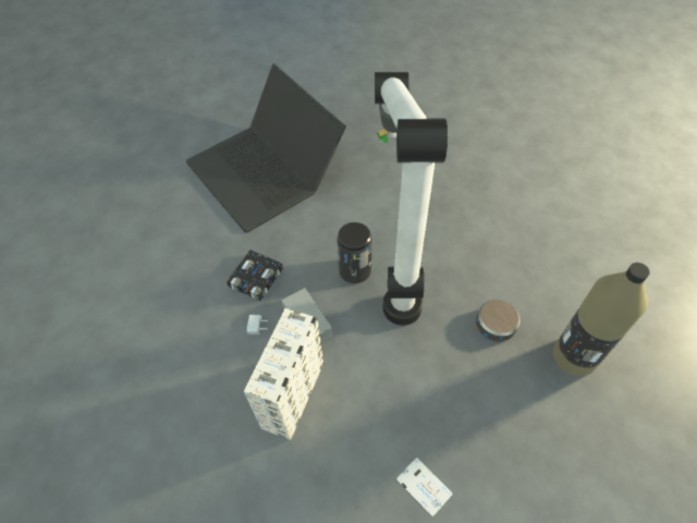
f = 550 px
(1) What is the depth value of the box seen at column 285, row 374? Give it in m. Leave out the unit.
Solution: 0.89
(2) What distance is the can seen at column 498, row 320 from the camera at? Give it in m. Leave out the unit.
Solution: 1.12
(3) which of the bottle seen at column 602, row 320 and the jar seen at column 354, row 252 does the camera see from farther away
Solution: jar
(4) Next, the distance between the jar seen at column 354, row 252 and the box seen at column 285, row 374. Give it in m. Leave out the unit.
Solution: 0.32
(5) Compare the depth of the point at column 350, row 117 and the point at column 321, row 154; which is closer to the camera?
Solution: point at column 321, row 154
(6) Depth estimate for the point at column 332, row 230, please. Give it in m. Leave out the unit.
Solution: 1.30
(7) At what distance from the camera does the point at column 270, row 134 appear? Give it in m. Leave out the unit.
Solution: 1.44
